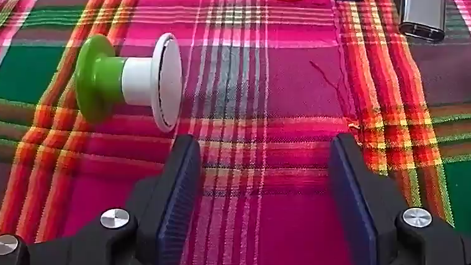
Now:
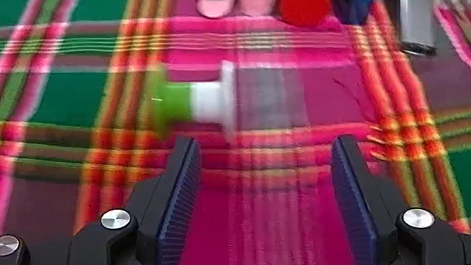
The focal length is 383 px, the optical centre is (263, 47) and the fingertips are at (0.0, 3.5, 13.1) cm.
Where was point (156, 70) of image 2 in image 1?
[92, 44]
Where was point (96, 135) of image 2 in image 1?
[38, 113]
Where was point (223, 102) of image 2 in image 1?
[152, 82]
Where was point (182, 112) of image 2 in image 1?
[113, 92]
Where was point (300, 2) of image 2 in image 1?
out of view
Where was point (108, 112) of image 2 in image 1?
[53, 89]
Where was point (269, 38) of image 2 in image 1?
[242, 13]
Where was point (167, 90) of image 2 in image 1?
[101, 66]
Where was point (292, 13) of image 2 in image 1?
out of view
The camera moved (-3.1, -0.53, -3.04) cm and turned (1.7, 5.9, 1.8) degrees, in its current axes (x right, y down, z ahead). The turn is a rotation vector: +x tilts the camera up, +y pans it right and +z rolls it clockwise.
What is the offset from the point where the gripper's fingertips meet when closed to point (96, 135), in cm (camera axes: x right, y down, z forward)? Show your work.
Match in image 1: (38, 113)
Lens distortion: too large to triangulate
Estimated depth ≈ 15.7 cm
Right of the camera ≈ -7.5 cm
Down from the camera ≈ 4.0 cm
Offset = (right, down, depth) − fingertips = (-7.5, 4.0, 15.7) − (0.0, 3.5, 13.1) = (-7.5, 0.5, 2.6) cm
Is that point where the fingertips would close? no
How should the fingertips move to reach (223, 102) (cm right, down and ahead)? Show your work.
Match in image 1: (152, 82)
Lens distortion: small
With the camera's turn undone = (152, 82) rotated by (-1.7, -5.9, -1.8) degrees = (109, 99)
Disparity in x = 109 − 223 = -114 px
Pixels from centre = 109 − 263 = -154 px
Depth = (focal length × move right − pixels from centre × move ahead) / disparity = (383 × (-3.1) − (-154) × (-3.04)) / (-114) = (-1187.3 − 468.16) / (-114) = -1655.46 / (-114) = 14.5 cm
Right of the camera = (x − centre x) × depth / focal length = (223 − 263) × 14.5 / 383 = -1.5 cm
Down from the camera = (y − centre y) × depth / focal length = (102 − 47) × 14.5 / 383 = 2.1 cm
Offset = (right, down, depth) − fingertips = (-1.5, 2.1, 14.5) − (0.0, 3.5, 13.1) = (-1.5, -1.4, 1.4) cm
Is that point where the fingertips would close? no
